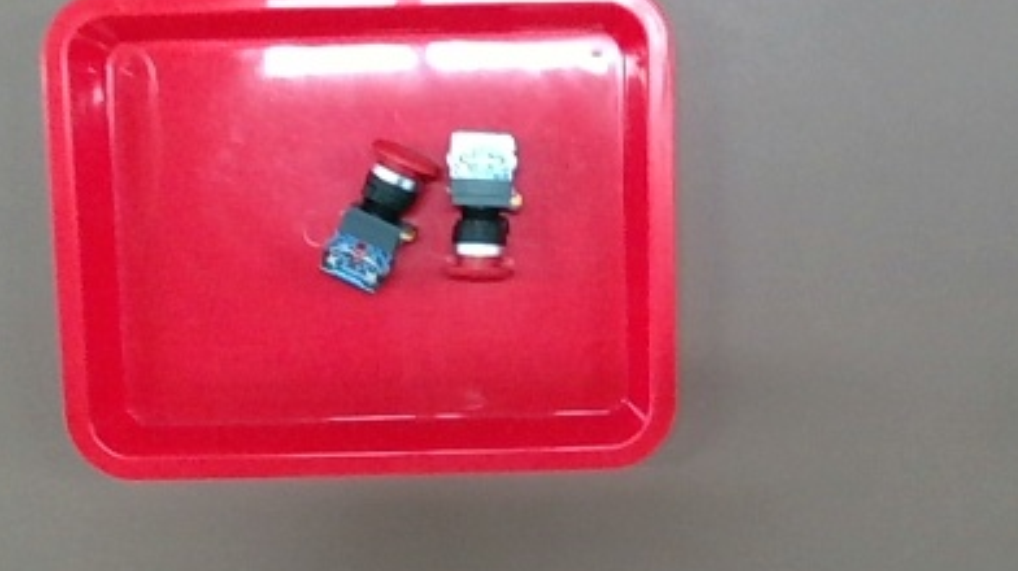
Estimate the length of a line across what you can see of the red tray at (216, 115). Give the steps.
Real span ≈ 32.9 cm
Edges: (55, 235), (673, 223)
Span in the image = sqrt((673 - 55)^2 + (235 - 223)^2) = 618 px
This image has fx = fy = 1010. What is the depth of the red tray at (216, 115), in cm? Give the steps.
Distance = focal length * real span / span in the image = 1010 * 32.9 / 618 = 53.8 cm
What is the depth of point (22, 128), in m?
0.556
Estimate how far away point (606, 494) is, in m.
0.579
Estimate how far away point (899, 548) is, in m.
0.584
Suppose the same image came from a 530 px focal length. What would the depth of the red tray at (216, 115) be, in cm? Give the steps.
Distance = focal length * real span / span in the image = 530 * 32.9 / 618 = 28.2 cm
